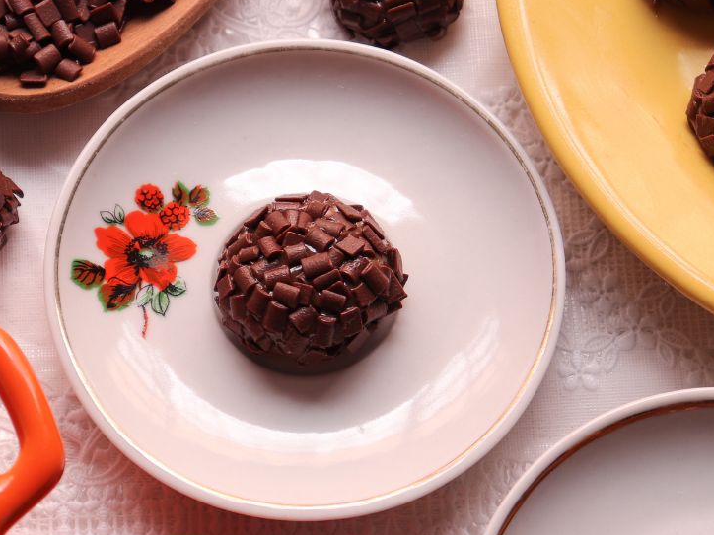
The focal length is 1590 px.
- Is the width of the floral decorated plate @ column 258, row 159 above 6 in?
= No.
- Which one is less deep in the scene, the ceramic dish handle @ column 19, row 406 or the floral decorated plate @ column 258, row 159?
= ceramic dish handle
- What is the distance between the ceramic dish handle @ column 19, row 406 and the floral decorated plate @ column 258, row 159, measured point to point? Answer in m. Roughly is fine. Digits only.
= 0.10
